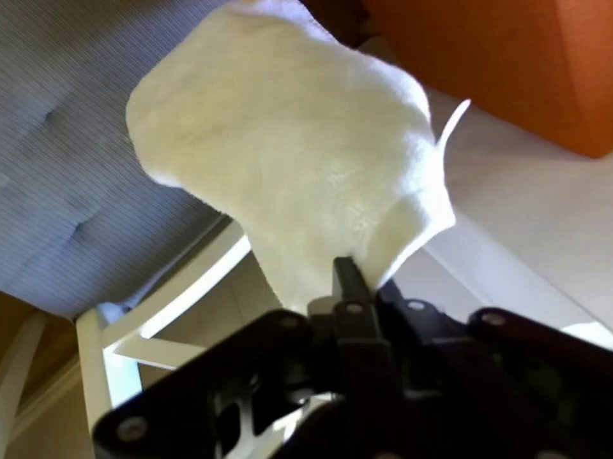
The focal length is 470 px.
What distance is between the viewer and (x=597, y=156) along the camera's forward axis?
0.469m

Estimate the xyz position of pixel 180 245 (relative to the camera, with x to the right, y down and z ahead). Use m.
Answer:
(-0.141, 0.017, 0.516)

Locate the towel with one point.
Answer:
[287,139]

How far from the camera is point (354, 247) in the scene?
159 mm

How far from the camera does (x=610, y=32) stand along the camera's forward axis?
37.4cm

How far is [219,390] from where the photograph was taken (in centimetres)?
9.4

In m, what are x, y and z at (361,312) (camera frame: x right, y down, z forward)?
(0.015, 0.022, 0.128)

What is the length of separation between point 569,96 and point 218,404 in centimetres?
43.0

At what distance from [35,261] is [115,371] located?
0.459ft

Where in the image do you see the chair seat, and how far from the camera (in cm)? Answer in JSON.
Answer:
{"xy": [13, 146], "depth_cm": 41.1}

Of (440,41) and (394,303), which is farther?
(440,41)

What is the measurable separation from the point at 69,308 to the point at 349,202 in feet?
1.464

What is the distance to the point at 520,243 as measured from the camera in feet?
1.553

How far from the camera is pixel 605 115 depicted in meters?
0.431

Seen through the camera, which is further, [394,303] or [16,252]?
[16,252]

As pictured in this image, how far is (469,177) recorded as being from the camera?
0.551 meters

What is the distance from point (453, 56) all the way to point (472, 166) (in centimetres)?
12.5

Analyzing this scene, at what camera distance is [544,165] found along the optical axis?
508 millimetres

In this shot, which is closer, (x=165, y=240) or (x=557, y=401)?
(x=557, y=401)
